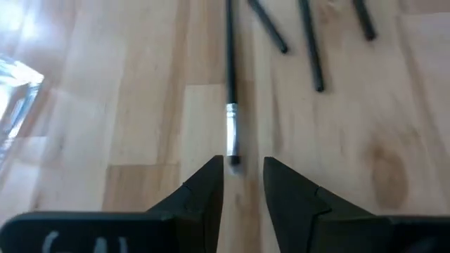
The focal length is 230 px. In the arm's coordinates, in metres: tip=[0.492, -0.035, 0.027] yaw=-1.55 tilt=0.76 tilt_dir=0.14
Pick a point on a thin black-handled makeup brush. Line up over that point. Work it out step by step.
Thin black-handled makeup brush: pixel (274, 35)
Spot straight below the gripper: (248, 174)
Gap right in the picture ≈ 0.021 m
Gap up in the picture ≈ 0.087 m
Picture right, in the arm's axes = (cos(yaw), sin(yaw)) = (cos(-1.55), sin(-1.55)) = (0.021, -1.000)
Picture up, in the arm's axes = (-sin(yaw), cos(yaw)) = (1.000, 0.021)
Move = gap right × picture right + gap up × picture up = 0.021 × (0.021, -1.000) + 0.087 × (1.000, 0.021) = (0.087, -0.019) m
Goal = tip + move = (0.492, -0.035) + (0.087, -0.019) = (0.579, -0.054) m
Distance to move = √(0.087² + (-0.019)²) = 0.089 m
Lined up before moving (within 0.02 m)? 0.089 ≥ 0.02, so no
